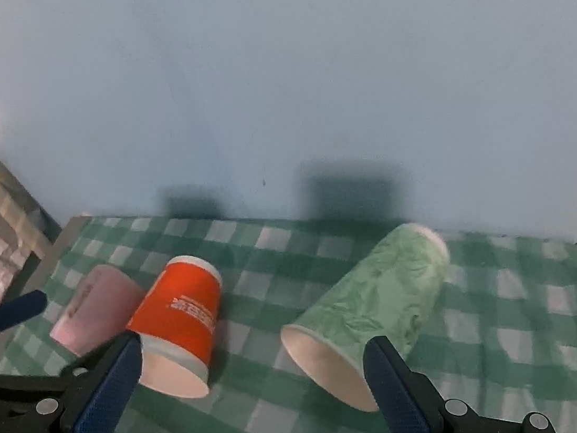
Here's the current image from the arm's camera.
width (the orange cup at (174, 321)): 68 millimetres
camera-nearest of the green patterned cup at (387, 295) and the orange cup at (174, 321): The green patterned cup
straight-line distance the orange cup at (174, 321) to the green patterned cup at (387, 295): 152 millimetres
